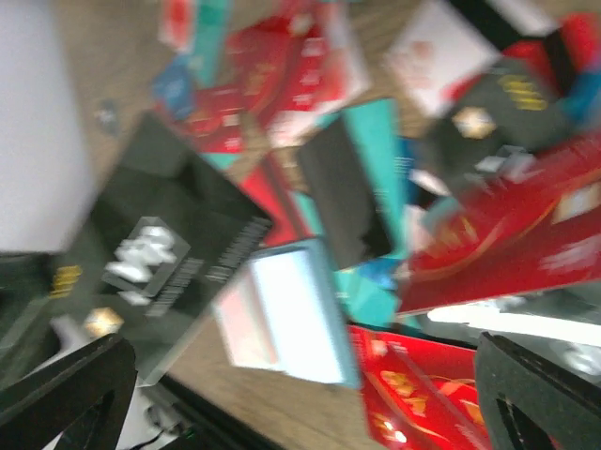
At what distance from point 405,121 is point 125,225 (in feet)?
0.452

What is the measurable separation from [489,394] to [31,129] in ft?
2.594

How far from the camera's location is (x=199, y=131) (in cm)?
33.5

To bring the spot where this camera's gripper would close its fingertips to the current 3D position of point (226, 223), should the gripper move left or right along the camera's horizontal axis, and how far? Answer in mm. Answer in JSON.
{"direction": "left", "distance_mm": 24}

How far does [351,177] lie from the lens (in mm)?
213

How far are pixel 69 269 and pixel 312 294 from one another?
0.156m

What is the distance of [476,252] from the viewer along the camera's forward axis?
14.0 centimetres

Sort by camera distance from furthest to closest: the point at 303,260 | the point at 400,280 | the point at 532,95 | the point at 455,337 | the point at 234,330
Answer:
the point at 234,330, the point at 303,260, the point at 400,280, the point at 455,337, the point at 532,95

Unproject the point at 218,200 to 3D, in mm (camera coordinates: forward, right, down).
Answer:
(111, -24, -8)

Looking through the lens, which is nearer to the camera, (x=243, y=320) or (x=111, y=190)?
(x=111, y=190)

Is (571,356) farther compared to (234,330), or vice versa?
(234,330)

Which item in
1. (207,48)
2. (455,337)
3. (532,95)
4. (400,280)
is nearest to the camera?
(532,95)

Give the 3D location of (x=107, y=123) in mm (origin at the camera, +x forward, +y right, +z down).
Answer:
(527, -277, -148)

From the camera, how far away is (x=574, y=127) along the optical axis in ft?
0.428

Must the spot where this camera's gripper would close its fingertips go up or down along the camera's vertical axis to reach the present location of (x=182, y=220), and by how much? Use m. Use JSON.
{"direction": "up", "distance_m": 0.036}

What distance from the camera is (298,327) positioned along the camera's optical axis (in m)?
0.269

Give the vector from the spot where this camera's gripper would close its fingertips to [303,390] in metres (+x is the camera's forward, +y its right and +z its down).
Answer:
(0.208, 0.003, 0.103)

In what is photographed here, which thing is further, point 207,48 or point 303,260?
point 207,48

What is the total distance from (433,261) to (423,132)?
0.205ft

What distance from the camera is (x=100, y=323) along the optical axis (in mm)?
131

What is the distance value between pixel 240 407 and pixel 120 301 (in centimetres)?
32.4

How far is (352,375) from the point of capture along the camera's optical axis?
243 millimetres

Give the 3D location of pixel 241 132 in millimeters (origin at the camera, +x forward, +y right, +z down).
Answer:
(286, -45, -72)

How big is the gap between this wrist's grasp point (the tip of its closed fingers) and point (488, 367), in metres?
0.045

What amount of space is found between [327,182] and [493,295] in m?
0.130

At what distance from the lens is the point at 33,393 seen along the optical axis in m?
0.063

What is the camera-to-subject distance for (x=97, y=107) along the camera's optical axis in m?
0.548
